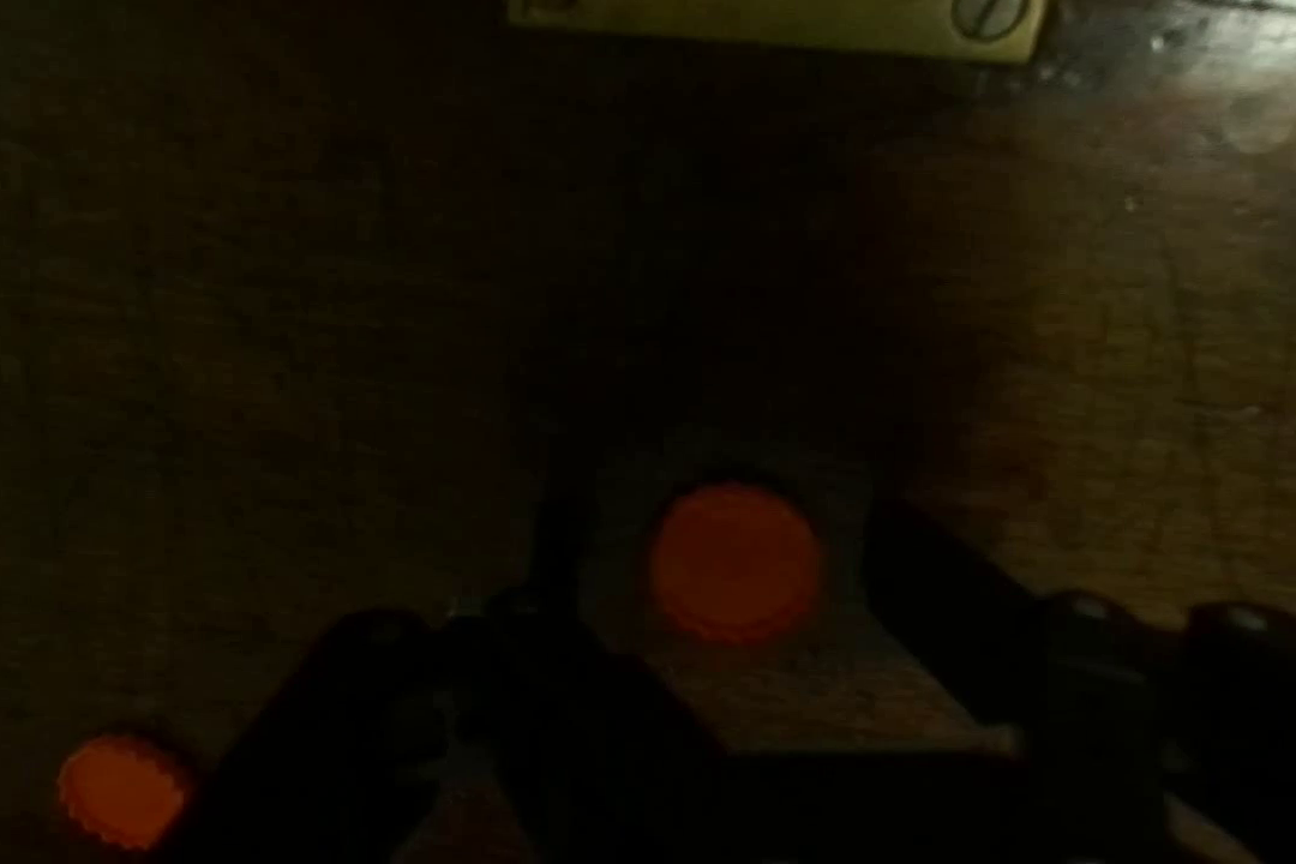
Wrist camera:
Edge to edge, the orange disc at (x=736, y=562) spans three centimetres.
From the viewpoint of this photo, the orange disc at (x=736, y=562) is sixteen centimetres away.
